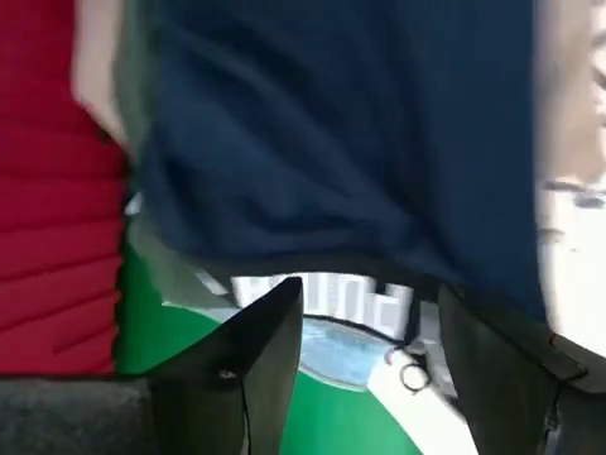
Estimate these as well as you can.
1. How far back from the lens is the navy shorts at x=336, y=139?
The navy shorts at x=336, y=139 sits 0.177 meters from the camera.
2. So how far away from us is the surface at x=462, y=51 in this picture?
In this image, the depth of the surface at x=462, y=51 is roughly 0.160 meters.
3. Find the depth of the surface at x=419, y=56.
In this image, the depth of the surface at x=419, y=56 is roughly 0.163 meters.
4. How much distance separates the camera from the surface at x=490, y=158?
The estimated depth of the surface at x=490, y=158 from the camera is 0.162 meters.
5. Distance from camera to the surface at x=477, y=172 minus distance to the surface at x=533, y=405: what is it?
From the camera, the surface at x=477, y=172 is more distant than the surface at x=533, y=405 by 0.099 meters.
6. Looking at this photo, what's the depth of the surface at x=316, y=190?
The z-distance from the camera to the surface at x=316, y=190 is 0.178 meters.
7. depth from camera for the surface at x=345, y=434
The surface at x=345, y=434 appears at a camera distance of 0.313 meters.
